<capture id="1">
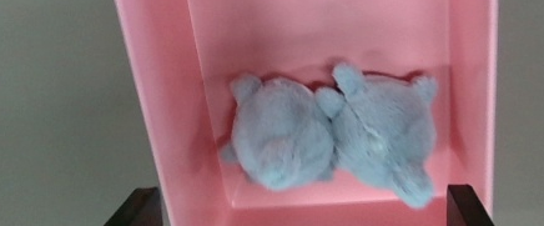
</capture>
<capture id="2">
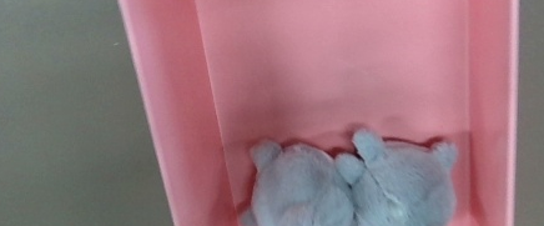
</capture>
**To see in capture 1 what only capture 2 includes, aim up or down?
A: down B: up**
B

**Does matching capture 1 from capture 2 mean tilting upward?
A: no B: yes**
A

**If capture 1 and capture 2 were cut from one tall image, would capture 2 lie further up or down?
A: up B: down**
A

